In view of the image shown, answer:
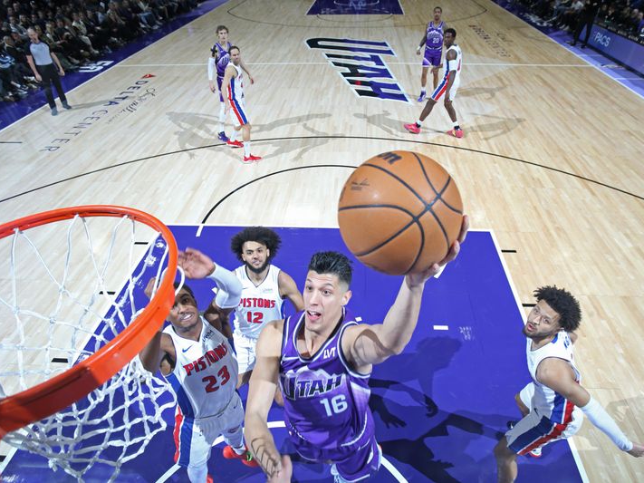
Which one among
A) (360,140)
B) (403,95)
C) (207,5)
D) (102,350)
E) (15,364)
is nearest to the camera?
(102,350)

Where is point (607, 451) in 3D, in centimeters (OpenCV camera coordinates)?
(207, 152, 322)

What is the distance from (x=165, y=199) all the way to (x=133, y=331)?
14.9 ft

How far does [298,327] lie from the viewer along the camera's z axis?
2.20 meters

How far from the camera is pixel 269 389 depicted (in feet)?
6.64

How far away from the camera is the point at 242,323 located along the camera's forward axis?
3.32m

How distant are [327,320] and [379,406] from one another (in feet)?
5.55

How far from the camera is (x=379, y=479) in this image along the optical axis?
3.03m

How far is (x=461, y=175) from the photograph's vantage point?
6.62 m

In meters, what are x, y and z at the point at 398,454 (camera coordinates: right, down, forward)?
(0.54, 1.52, 3.19)

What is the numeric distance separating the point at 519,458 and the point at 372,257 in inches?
83.8

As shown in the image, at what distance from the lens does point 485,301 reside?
4.43 meters

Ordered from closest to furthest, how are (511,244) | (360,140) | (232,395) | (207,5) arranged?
(232,395), (511,244), (360,140), (207,5)

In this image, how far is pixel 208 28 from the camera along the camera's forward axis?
50.8 ft

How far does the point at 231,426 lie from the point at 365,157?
508cm

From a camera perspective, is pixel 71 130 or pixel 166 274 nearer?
pixel 166 274

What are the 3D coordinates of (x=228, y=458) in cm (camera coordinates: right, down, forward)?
(-66, 155, 318)

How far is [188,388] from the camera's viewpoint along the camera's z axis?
2.63m

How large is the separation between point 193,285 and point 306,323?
279 centimetres

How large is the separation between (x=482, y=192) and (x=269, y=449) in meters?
5.28

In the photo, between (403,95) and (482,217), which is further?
(403,95)

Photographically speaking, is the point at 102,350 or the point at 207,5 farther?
the point at 207,5

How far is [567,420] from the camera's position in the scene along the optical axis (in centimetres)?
264
